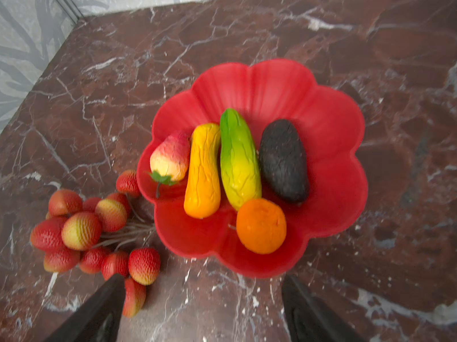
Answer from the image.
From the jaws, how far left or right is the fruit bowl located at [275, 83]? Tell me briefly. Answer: Roughly 102 mm right for the fruit bowl located at [275, 83].
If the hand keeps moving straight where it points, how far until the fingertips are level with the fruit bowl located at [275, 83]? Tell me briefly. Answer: Approx. 216 mm.
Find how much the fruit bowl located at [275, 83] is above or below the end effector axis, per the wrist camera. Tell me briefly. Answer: Should be 71 mm up.
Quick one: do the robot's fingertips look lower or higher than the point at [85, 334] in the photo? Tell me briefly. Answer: In the photo, the robot's fingertips appear higher than the point at [85, 334].
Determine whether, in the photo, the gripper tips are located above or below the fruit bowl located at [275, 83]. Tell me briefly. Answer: The gripper tips appear below the fruit bowl located at [275, 83] in the photo.
